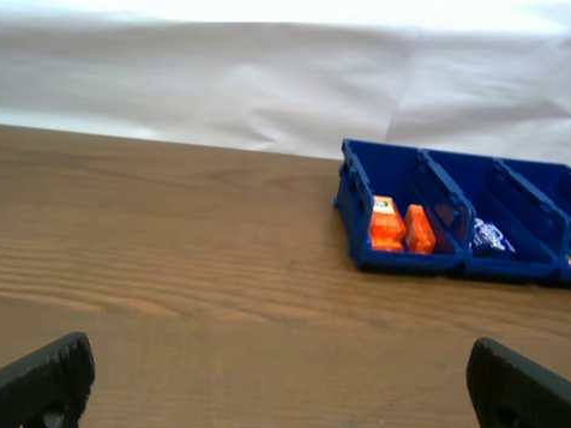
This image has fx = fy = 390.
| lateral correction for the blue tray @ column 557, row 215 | right |
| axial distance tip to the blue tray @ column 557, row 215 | 29.1 cm |
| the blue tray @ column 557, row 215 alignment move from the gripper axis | right by 26.5 cm, then down by 9.6 cm |
